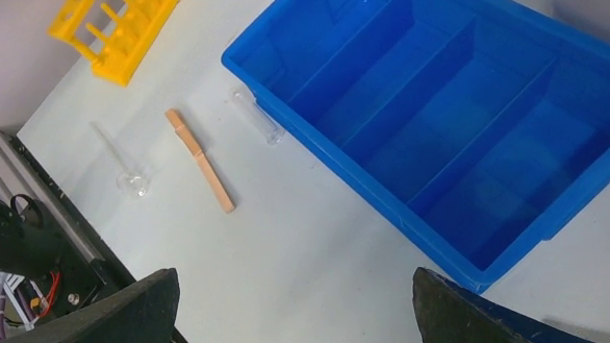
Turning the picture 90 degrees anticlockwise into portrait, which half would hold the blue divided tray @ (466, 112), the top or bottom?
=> Top.
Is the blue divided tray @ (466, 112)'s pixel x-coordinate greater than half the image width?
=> Yes.
